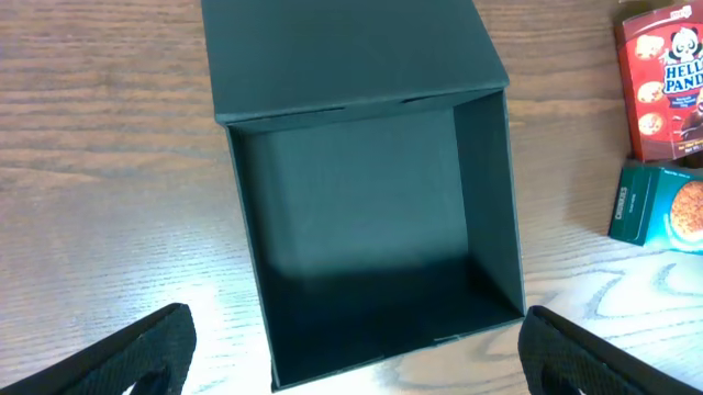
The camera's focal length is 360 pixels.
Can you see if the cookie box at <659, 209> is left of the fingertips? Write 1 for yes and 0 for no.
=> 0
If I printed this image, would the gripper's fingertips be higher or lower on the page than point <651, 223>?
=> lower
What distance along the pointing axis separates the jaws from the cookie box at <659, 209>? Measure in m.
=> 0.230 meters
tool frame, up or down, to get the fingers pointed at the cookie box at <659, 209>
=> down
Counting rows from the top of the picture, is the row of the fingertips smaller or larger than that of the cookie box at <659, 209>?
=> larger
